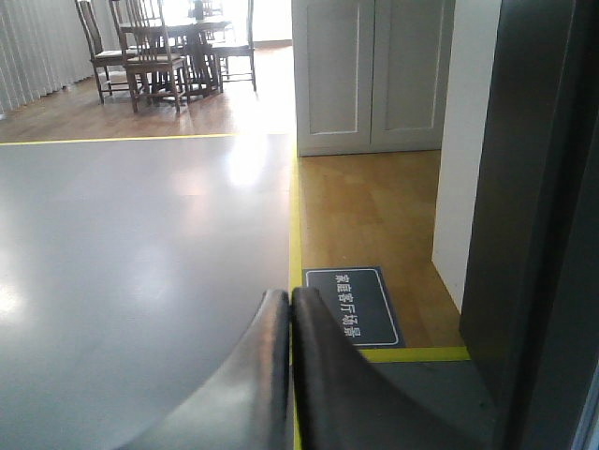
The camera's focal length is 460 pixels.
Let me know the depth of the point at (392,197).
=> 2.06 m.
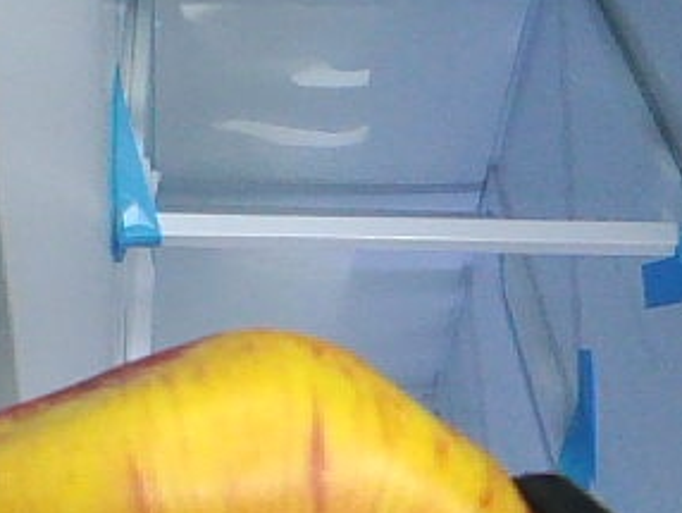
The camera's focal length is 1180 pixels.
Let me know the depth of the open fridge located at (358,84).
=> 0.93 m.
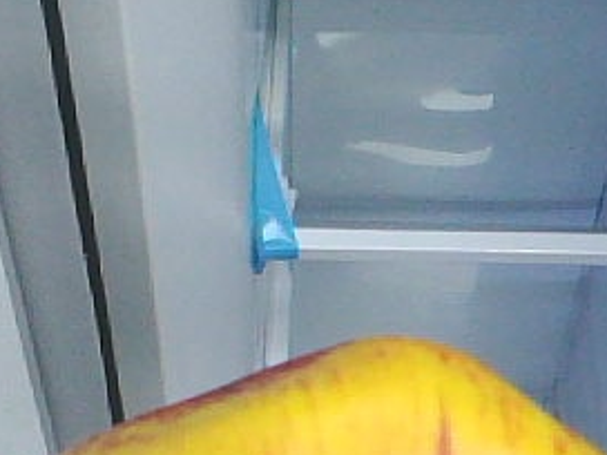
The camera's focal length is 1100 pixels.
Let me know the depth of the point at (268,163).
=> 0.57 m.
